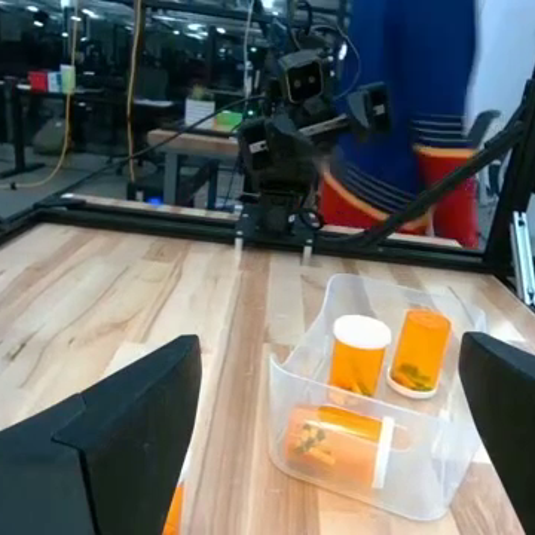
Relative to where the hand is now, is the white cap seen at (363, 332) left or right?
With respect to the fingers, the white cap seen at (363, 332) is located on the right.

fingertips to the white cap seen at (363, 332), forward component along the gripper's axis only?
Measured along the approach axis, the fingertips are short of the white cap seen at (363, 332) by 0.251 m.

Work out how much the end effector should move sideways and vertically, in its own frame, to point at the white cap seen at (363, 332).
To line the gripper up with the white cap seen at (363, 332) in its own frame, it should move 0.046 m to the right and 0.121 m down.

